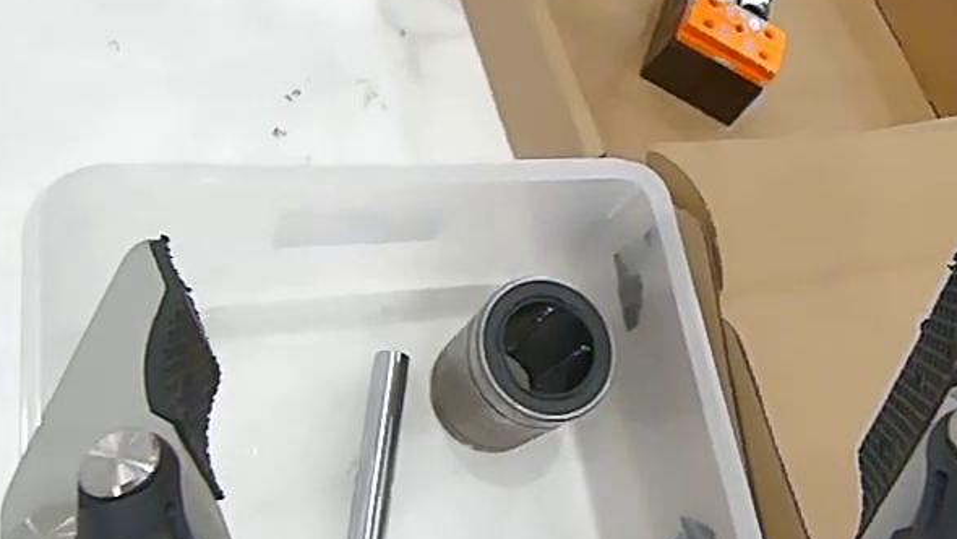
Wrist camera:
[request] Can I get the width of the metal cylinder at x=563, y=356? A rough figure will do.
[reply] 5 cm
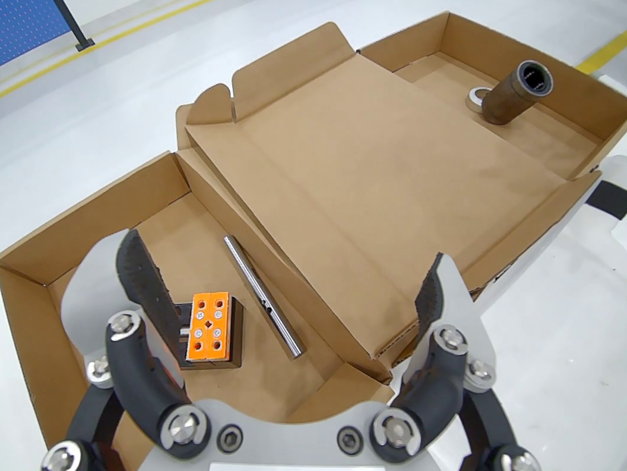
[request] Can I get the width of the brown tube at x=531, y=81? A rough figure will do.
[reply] 5 cm
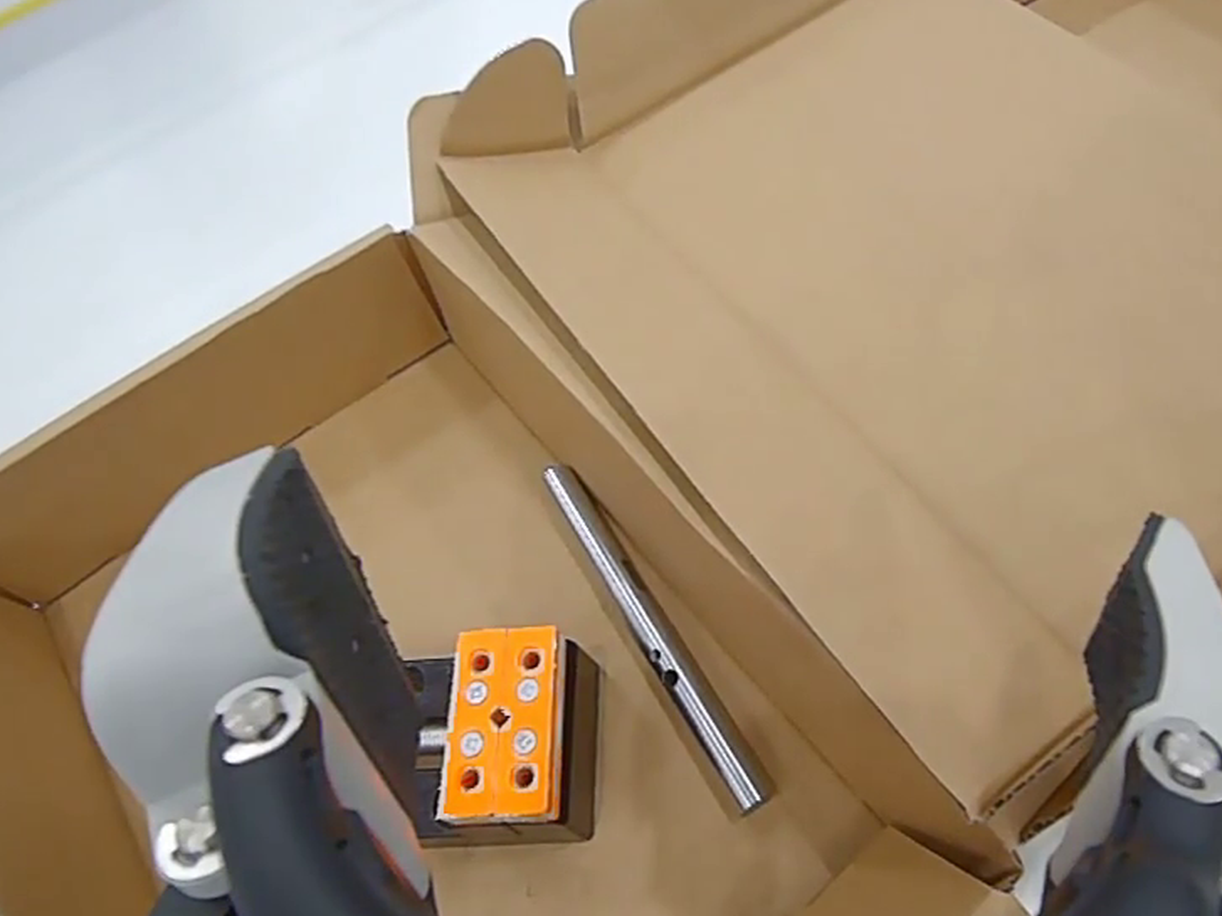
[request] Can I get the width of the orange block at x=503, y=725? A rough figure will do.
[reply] 3 cm
